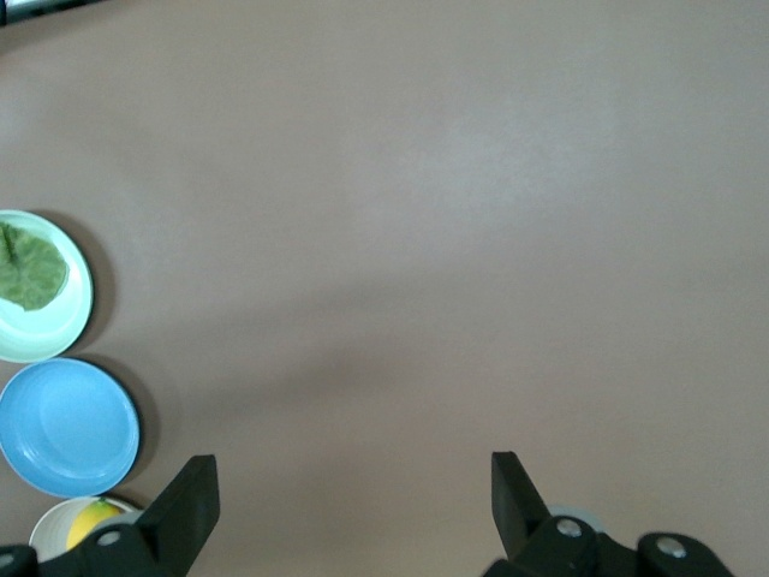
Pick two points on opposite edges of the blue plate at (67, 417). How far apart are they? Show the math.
Real span: about 19.3 cm
Edge pixels: (69, 360), (69, 497)
Span in the image = 497 - 360 = 137 px
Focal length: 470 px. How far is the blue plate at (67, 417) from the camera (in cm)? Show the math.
Depth = focal length * real span / span in the image = 470 * 19.3 / 137 = 66.2 cm
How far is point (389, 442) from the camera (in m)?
0.628
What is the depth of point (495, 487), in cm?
14.5
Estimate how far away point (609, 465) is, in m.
0.612
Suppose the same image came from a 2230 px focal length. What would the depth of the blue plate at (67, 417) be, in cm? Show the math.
Depth = focal length * real span / span in the image = 2230 * 19.3 / 137 = 314.2 cm
